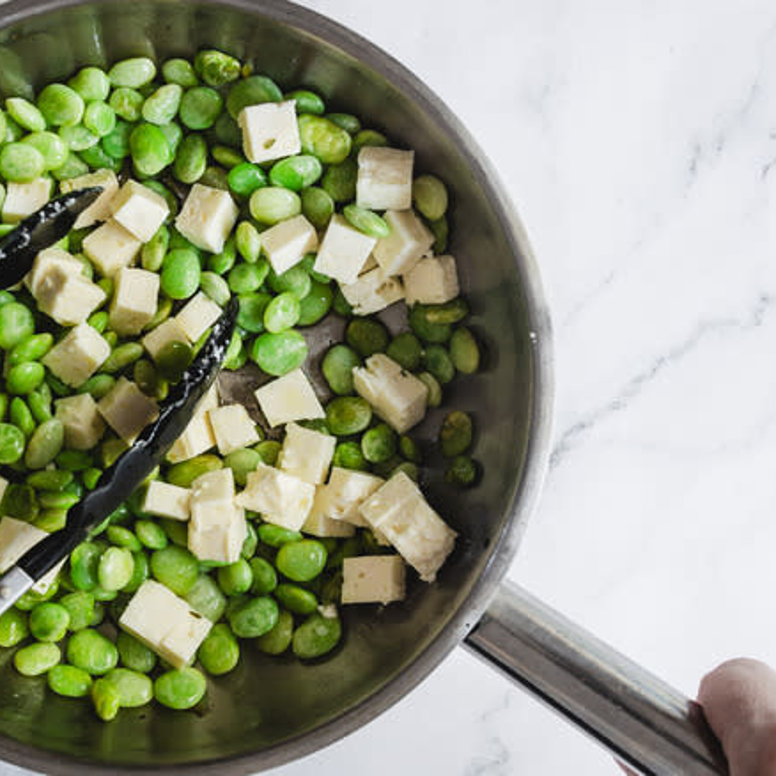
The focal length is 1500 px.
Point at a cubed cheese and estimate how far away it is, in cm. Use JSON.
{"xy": [410, 525], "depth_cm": 53.6}
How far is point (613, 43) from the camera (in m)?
0.597
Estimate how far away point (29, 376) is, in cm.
54.3
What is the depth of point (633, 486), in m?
0.591
